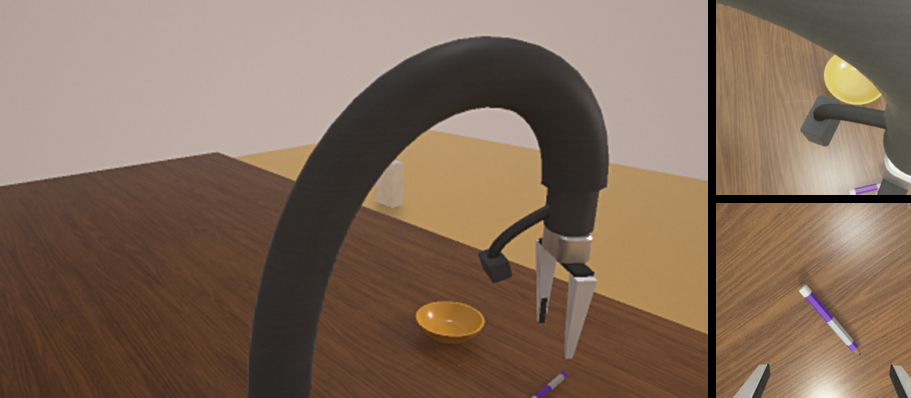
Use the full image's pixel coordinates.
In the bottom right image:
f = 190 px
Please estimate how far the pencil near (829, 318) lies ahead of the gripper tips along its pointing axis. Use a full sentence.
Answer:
The along-axis distance from the fingertips to the pencil near (829, 318) works out to 7.0 centimetres.
